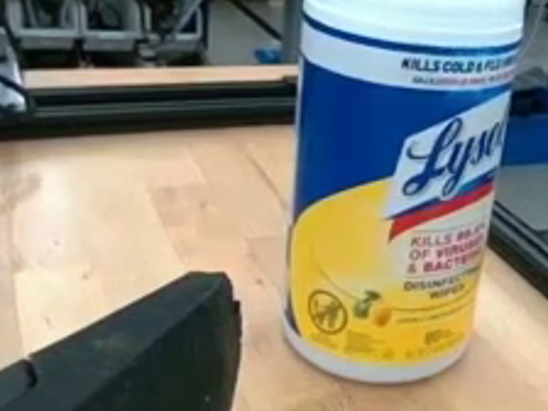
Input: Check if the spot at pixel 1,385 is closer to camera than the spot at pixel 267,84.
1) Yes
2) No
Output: 1) Yes
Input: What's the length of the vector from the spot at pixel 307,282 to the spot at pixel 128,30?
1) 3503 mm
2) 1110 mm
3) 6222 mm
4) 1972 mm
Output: 4) 1972 mm
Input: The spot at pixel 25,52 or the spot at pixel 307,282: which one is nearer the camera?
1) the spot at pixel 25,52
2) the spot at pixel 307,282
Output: 2) the spot at pixel 307,282
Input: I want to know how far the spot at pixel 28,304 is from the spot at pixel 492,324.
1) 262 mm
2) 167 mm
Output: 1) 262 mm
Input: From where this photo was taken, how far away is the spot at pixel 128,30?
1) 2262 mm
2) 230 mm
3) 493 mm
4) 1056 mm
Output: 1) 2262 mm
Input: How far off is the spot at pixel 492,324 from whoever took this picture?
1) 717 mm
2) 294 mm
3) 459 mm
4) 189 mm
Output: 3) 459 mm
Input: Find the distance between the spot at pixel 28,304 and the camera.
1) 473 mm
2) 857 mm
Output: 1) 473 mm
